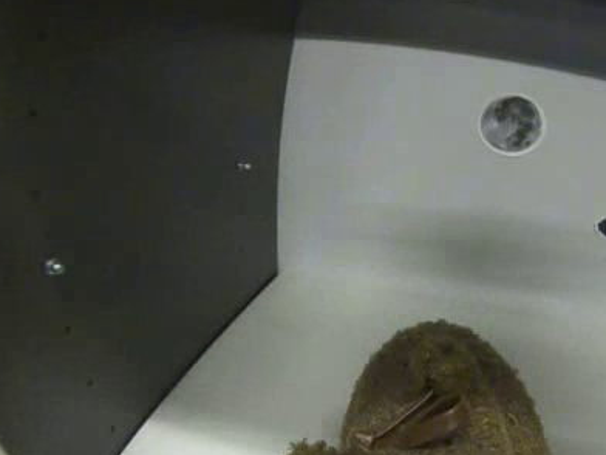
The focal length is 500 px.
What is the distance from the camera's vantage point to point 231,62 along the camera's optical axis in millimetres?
264

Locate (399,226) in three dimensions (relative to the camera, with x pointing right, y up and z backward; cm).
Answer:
(6.9, 0.0, -34.9)

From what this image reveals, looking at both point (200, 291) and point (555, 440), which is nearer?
point (555, 440)

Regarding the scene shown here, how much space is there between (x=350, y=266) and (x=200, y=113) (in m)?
0.187

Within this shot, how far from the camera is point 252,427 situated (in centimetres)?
24.5

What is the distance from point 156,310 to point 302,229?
160 millimetres

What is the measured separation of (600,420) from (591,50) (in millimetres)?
258

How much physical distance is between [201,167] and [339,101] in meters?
0.115

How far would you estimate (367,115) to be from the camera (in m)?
0.327

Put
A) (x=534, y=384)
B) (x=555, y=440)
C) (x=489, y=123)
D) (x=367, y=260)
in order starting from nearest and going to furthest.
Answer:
(x=555, y=440), (x=534, y=384), (x=489, y=123), (x=367, y=260)

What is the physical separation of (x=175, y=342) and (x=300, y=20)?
23.6 centimetres

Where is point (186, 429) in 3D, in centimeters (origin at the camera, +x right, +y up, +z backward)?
(-7.4, -11.2, -24.5)

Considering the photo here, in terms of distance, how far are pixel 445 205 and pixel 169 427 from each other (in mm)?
238

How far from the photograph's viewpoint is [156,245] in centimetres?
24.1

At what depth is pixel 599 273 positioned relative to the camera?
0.300 m

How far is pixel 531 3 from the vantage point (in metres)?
0.255

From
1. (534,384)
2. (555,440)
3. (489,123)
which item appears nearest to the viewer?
(555,440)

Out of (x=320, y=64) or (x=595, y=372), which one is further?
(x=320, y=64)

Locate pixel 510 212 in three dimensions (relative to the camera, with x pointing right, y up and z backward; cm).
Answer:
(13.9, 1.2, -31.1)

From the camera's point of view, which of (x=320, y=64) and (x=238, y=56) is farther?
(x=320, y=64)

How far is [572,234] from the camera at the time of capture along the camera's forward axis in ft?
0.978

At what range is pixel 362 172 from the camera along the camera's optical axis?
13.54 inches

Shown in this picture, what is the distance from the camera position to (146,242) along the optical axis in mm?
232
